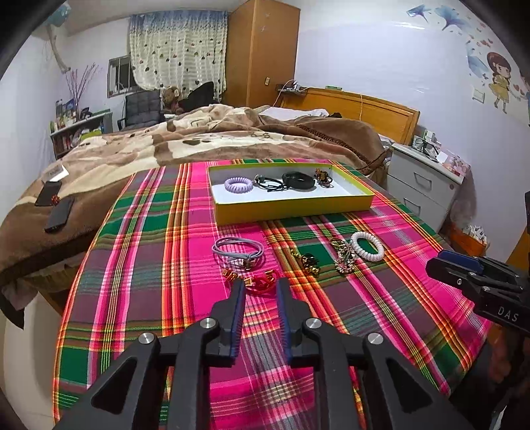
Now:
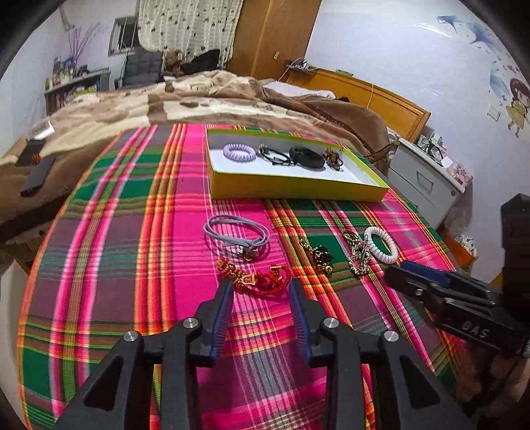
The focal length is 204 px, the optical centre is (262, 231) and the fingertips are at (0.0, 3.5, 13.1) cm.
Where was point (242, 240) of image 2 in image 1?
[242, 254]
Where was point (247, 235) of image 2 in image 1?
[247, 250]
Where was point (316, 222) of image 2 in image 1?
[306, 235]
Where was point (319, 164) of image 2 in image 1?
[310, 185]
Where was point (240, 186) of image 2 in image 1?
[240, 213]
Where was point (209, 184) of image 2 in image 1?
[215, 214]
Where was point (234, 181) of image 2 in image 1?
[234, 209]
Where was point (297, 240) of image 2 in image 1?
[289, 251]
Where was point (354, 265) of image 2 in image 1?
[339, 266]
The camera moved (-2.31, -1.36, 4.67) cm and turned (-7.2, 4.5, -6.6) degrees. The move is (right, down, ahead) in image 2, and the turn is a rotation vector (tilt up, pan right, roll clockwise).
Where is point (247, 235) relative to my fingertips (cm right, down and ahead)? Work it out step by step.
Same point in image 1: (247, 250)
Lens distortion: small
Corrected for the turn = (247, 250) rotated by (7.2, -4.5, 6.6) degrees = (230, 222)
Shift in x = 230 - 247 = -17 px
Pixels from centre = 230 - 262 = -32 px
Depth = (focal length × move right - pixels from centre × move ahead) / shift = (204 × (-2.31) - (-32) × 4.67) / (-17) = (-471.24 - (-149.44)) / (-17) = -321.8 / (-17) = 18.9 cm
Right of the camera = (x - centre x) × depth / focal length = (247 - 262) × 18.9 / 204 = -1.4 cm
Down from the camera = (y - centre y) × depth / focal length = (235 - 231) × 18.9 / 204 = 0.4 cm
From the fingertips = (right, down, depth) - fingertips = (-1.4, 0.4, 18.9) - (0.0, 3.5, 13.1) = (-1.4, -3.1, 5.8) cm
Between the fingers? no
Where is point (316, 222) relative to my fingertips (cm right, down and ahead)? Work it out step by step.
Same point in image 1: (306, 235)
Lens distortion: small
Corrected for the turn = (306, 235) rotated by (7.2, -4.5, 6.6) degrees = (290, 214)
Shift in x = 290 - 316 = -26 px
Pixels from centre = 290 - 262 = 28 px
Depth = (focal length × move right - pixels from centre × move ahead) / shift = (204 × (-2.31) - 28 × 4.67) / (-26) = (-471.24 - 130.76) / (-26) = -602 / (-26) = 23.2 cm
Right of the camera ≈ 6.3 cm
Down from the camera ≈ -1.0 cm
From the fingertips = (right, down, depth) - fingertips = (6.3, -1.0, 23.2) - (0.0, 3.5, 13.1) = (6.3, -4.5, 10.1) cm
Between the fingers? no
